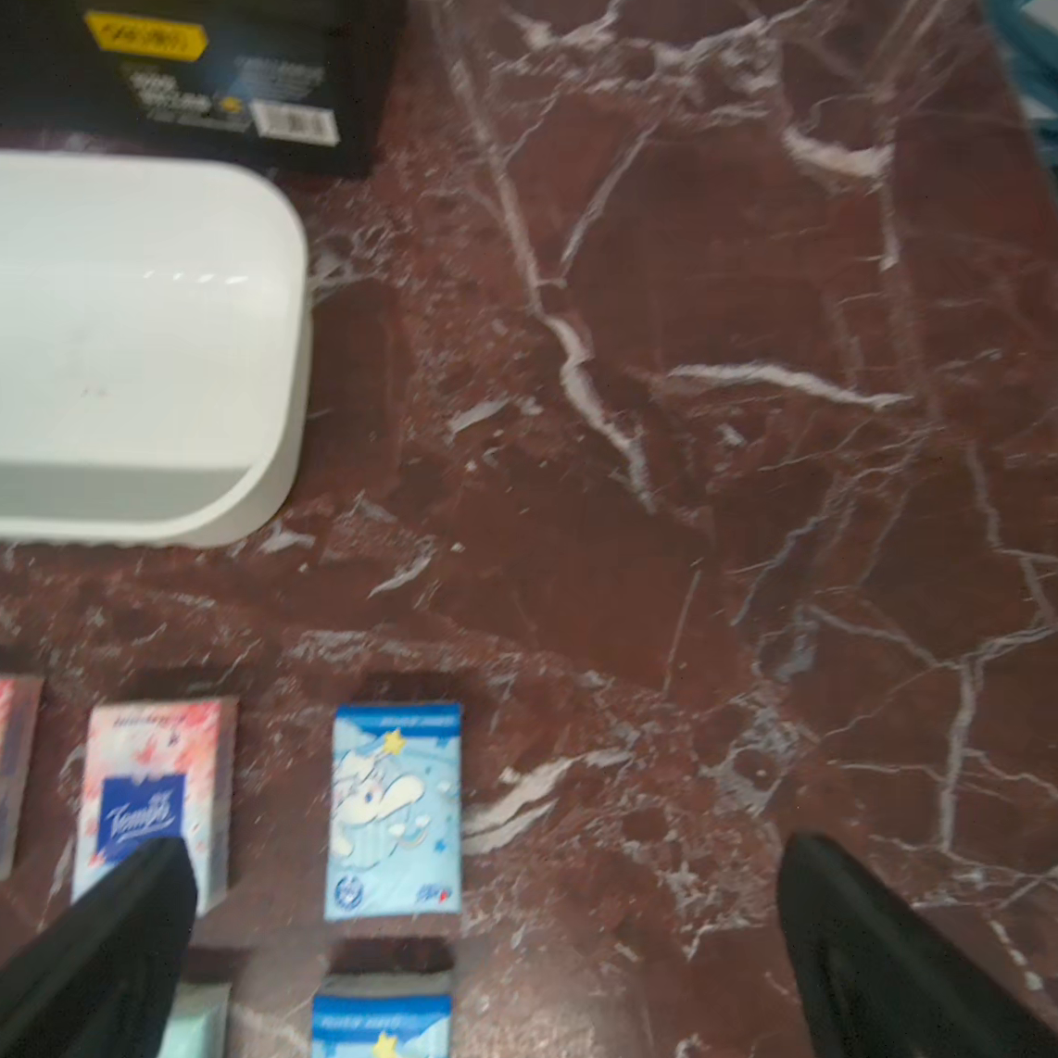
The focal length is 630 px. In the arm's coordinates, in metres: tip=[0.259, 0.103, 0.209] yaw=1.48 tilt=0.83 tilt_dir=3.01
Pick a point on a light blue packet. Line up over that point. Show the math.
Light blue packet: pixel (394, 810)
Spot straight below the gripper: (467, 799)
Error right in the image ≈ -0.030 m
Error up in the image ≈ -0.003 m
Image right, in the arm's axes = (cos(yaw), sin(yaw)) = (cos(1.48), sin(1.48)) = (0.091, 0.996)
Image up, in the arm's axes = (-sin(yaw), cos(yaw)) = (-0.996, 0.091)
Move = error right × image right + error up × image up = -0.030 × (0.091, 0.996) + (-0.003) × (-0.996, 0.091) = (0.000, -0.030) m
New position = tip + move = (0.259, 0.103) + (0.000, -0.030) = (0.259, 0.073) m
Length of the move = √(0.000² + (-0.030)²) = 0.030 m
Already lined up (within 0.02 m)? 0.030 ≥ 0.02, so no
